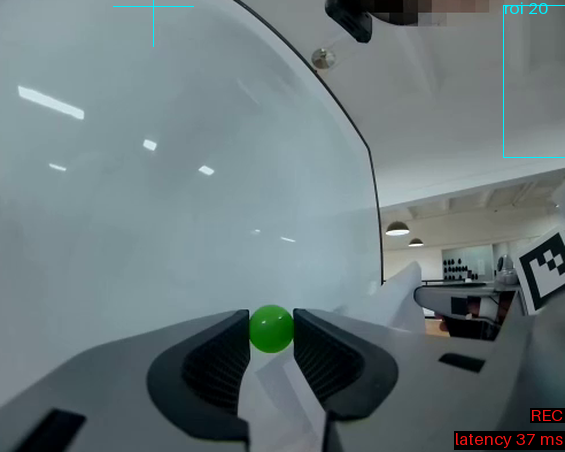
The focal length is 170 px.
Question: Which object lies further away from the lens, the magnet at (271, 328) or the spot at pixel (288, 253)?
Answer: the spot at pixel (288, 253)

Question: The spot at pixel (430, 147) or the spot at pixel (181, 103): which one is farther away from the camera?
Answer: the spot at pixel (430, 147)

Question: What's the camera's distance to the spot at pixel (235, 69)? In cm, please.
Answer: about 14.5cm

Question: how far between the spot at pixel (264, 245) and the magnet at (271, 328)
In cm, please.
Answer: about 6.7cm

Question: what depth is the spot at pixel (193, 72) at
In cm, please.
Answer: about 10.9cm

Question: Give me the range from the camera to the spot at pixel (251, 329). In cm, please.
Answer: about 10.1cm

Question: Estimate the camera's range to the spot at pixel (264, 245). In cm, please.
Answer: about 14.6cm

